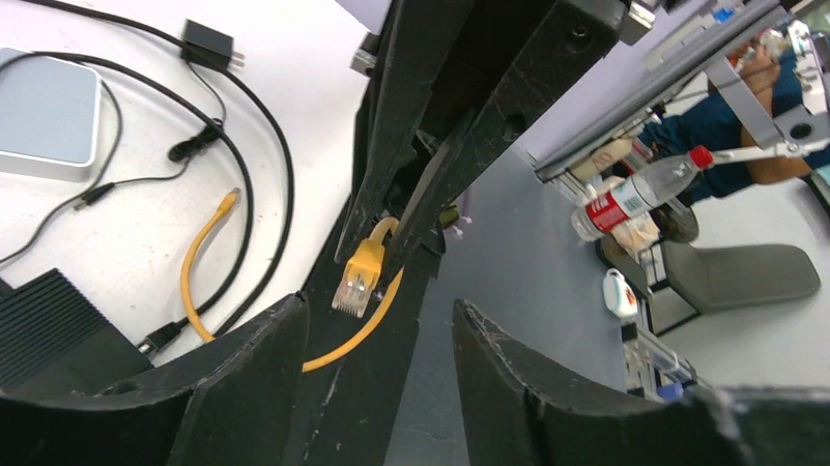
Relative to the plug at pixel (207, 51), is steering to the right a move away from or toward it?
away from

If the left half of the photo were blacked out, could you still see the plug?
no

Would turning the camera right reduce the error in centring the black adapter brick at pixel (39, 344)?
no

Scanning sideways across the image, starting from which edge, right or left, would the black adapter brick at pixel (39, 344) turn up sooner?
left

